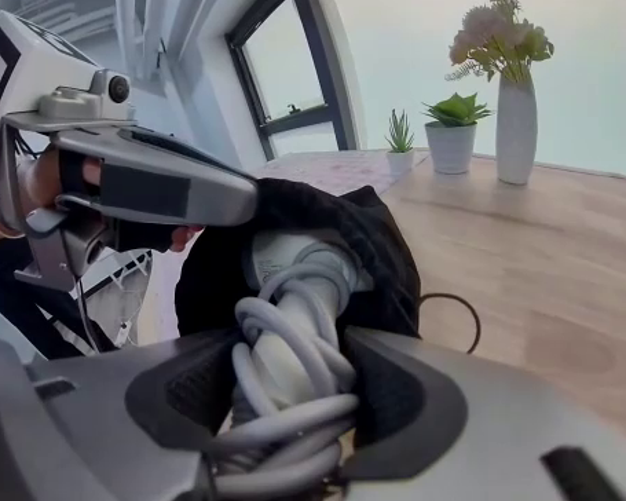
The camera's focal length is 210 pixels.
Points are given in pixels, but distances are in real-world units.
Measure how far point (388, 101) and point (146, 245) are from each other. Looks like 45.7 inches.
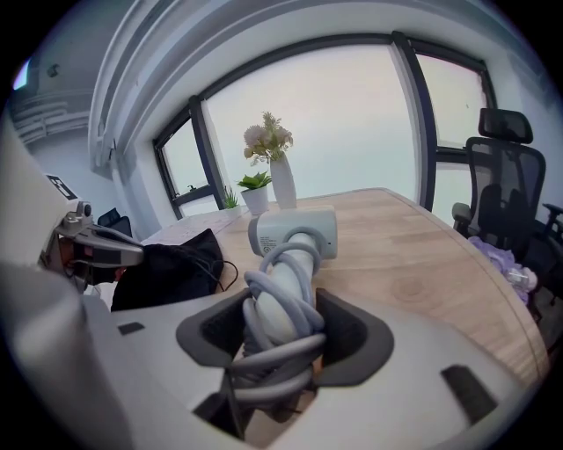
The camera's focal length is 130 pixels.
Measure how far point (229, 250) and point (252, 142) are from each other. Looks like 12.2 inches.
